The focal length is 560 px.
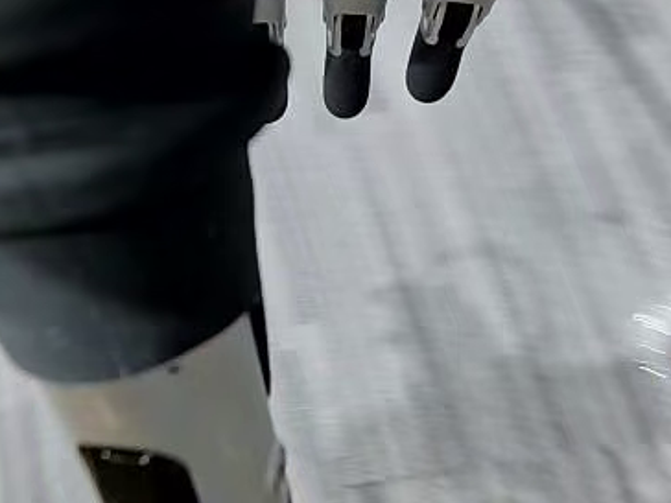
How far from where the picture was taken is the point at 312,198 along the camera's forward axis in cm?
67.5

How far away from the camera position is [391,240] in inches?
24.91

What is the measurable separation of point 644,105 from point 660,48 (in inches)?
3.84

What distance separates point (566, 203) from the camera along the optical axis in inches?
22.92

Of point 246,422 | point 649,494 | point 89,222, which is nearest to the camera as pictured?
point 89,222

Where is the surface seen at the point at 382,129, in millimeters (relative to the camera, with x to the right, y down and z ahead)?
(54, -144, 649)

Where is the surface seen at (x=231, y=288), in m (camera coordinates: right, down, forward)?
(-0.013, 0.004, 0.068)

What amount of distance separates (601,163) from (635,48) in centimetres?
15.7

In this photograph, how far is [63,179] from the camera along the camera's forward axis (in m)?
0.05

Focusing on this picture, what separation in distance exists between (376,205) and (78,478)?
2.126ft

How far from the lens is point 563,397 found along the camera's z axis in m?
0.57

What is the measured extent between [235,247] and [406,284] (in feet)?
1.86

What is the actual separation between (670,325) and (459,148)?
0.868ft

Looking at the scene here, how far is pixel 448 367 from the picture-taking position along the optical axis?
0.60 meters

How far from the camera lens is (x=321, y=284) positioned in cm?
66.3

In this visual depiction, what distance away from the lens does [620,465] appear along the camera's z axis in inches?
21.93

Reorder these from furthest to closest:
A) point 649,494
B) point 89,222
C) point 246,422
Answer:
point 649,494 > point 246,422 > point 89,222

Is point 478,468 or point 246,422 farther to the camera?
point 478,468

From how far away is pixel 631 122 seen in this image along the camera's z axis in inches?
22.36

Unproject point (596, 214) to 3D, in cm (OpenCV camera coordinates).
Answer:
(26.2, -3.8, 57.4)

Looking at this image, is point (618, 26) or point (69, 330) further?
point (618, 26)

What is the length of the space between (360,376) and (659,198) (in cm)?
35.7

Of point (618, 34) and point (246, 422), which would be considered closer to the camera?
point (246, 422)
